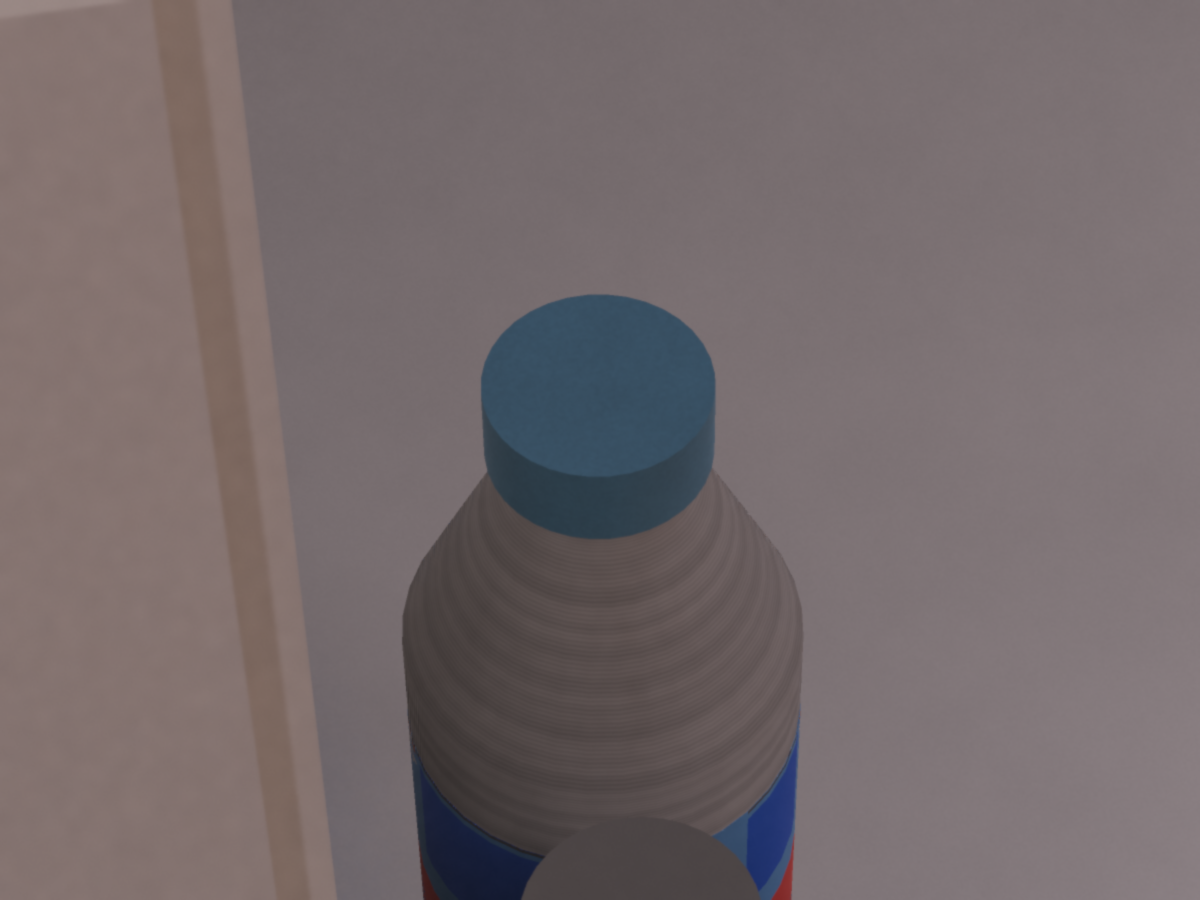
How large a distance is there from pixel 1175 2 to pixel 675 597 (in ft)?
1.010

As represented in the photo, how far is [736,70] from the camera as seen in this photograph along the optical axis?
0.786 metres

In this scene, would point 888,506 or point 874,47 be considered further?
point 874,47

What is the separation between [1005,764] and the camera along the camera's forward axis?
685 millimetres

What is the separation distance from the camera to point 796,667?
1.805 feet

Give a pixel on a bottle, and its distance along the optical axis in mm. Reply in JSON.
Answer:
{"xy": [600, 617], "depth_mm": 525}

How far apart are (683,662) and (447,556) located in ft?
0.119

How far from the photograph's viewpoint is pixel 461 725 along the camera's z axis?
54.2 cm

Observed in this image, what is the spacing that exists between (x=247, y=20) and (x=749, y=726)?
0.295m

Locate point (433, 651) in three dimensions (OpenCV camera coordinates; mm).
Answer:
(-22, 27, 544)

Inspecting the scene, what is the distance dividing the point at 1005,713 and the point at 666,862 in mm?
203

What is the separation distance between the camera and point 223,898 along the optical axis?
355 millimetres

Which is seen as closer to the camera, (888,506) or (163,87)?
(163,87)

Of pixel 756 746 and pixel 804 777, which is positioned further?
pixel 804 777

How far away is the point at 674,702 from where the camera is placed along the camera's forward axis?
53.4cm

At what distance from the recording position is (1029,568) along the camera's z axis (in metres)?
0.711

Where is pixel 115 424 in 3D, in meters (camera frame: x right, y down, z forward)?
(-0.036, -0.002, 0.302)

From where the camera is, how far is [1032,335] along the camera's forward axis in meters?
0.744
